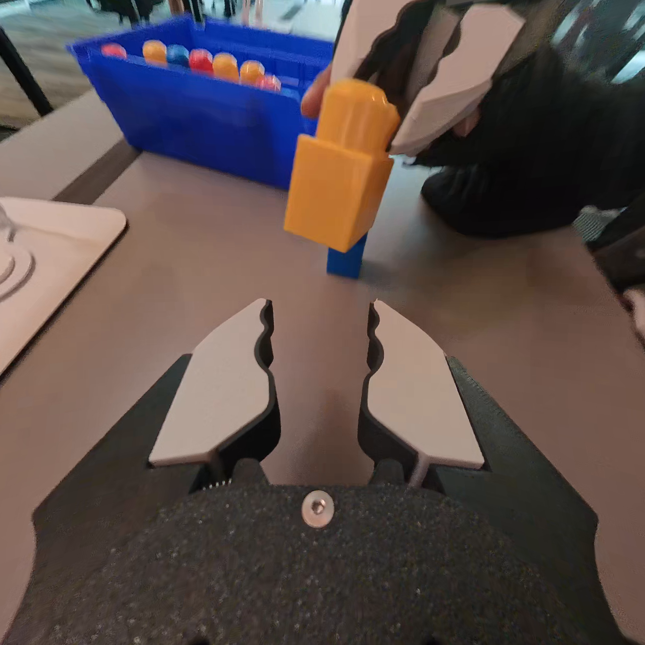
Question: Estimate how far the point at 285,416 lies from the point at 48,625 in the physical scene. I need it in inches.
Answer: 5.9

Question: how far away is the point at 285,416 from the camera in this shot
I need it in inches.
Answer: 7.4

Question: the camera and the point at 619,163 less than 24 in apart? Return a boolean.
Answer: True

Question: Is the point at 48,625 in excess of 0.85 in from the lens? Return a boolean.
Answer: True

Question: Distance of the point at 411,332 from the lens in inches?
Answer: 4.1

